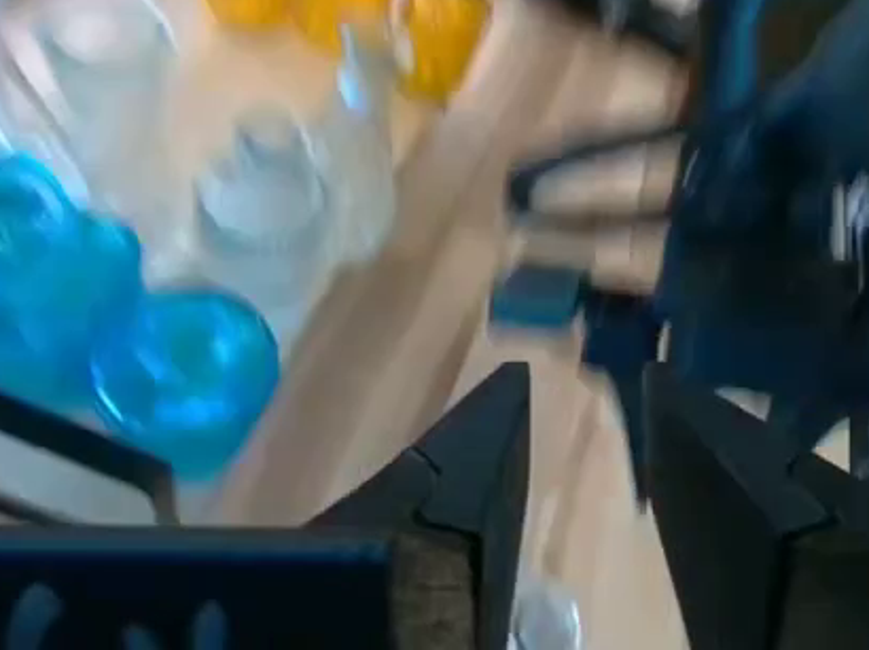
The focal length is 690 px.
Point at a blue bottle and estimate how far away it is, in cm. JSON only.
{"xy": [185, 365], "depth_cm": 25.7}
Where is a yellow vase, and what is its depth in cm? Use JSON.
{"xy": [246, 3], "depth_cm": 46.4}
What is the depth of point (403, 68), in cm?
48.6
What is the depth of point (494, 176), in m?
0.56
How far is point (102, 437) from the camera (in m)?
0.26
